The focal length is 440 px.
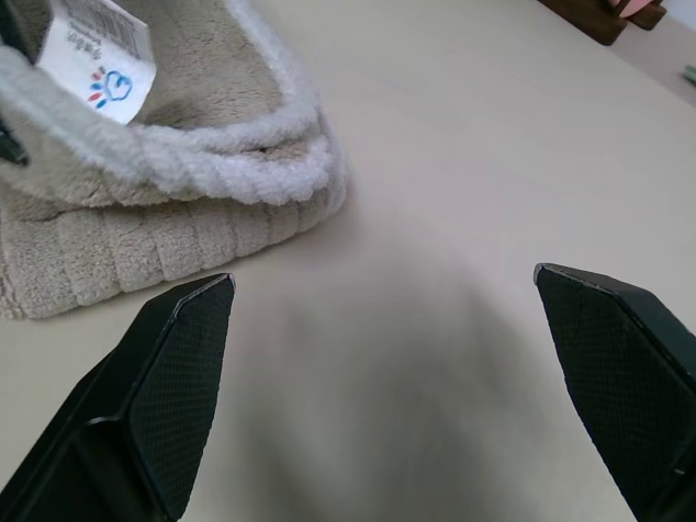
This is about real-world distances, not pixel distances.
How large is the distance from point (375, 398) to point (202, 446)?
7.2cm

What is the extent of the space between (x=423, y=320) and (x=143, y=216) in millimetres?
101

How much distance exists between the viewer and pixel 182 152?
103 mm

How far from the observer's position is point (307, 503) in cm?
11.8

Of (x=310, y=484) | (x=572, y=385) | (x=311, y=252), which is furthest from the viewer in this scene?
(x=311, y=252)

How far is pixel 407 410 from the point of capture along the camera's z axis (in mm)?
140

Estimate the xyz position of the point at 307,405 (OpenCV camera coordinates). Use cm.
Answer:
(-1.2, 4.4, 13.3)

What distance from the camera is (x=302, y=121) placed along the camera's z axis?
0.420 ft

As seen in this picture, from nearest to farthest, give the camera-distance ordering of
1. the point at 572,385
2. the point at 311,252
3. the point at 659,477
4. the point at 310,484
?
1. the point at 659,477
2. the point at 572,385
3. the point at 310,484
4. the point at 311,252

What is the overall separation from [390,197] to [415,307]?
0.182ft

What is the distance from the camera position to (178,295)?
0.08 metres

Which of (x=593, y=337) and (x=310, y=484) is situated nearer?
(x=593, y=337)

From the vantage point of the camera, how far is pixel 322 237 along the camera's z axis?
0.562 ft

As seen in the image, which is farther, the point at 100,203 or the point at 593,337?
the point at 100,203

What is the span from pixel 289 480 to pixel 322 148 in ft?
0.32

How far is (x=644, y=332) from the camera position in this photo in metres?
0.07

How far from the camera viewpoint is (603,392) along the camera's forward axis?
76 mm

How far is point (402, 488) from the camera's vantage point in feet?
0.41

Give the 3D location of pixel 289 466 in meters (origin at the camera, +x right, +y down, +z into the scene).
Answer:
(-0.017, 0.058, 0.122)

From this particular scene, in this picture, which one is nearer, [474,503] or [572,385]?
[572,385]

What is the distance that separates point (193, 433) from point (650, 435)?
0.07m

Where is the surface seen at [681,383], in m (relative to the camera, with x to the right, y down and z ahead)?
(0.046, 0.017, 0.060)

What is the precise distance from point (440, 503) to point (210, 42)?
0.17 metres
